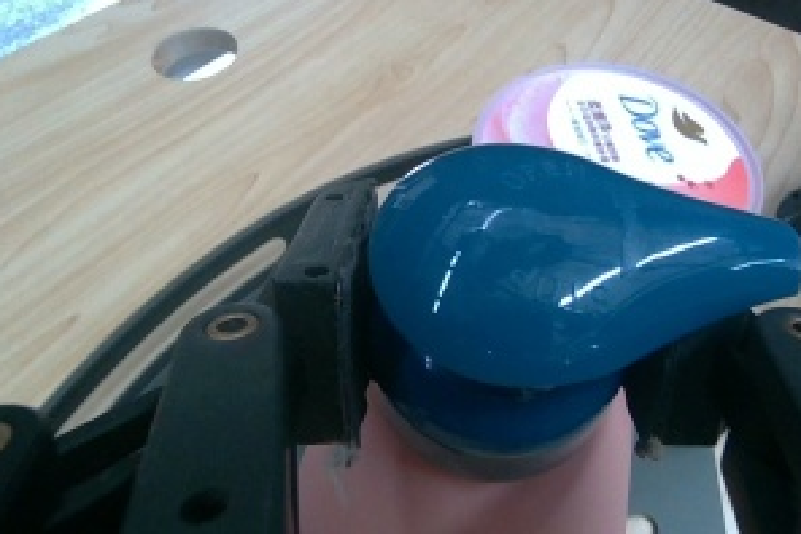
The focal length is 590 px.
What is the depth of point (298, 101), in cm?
32.0
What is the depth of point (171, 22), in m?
0.37
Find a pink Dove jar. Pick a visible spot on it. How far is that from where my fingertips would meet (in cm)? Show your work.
Where the fingertips would meet: pixel (481, 249), depth ≈ 11.4 cm
Pink Dove jar: pixel (635, 130), depth ≈ 20.4 cm
Forward = object depth − fingertip depth = 20.4 − 11.4 = 9.0 cm
Right of the fingertips ≈ 6.1 cm
Down from the fingertips ≈ -3.5 cm
Total distance = √(forward² + right² + down²) = √(9.0² + 6.1² + (-3.5)²) = 11.4 cm
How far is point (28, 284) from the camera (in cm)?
24.7
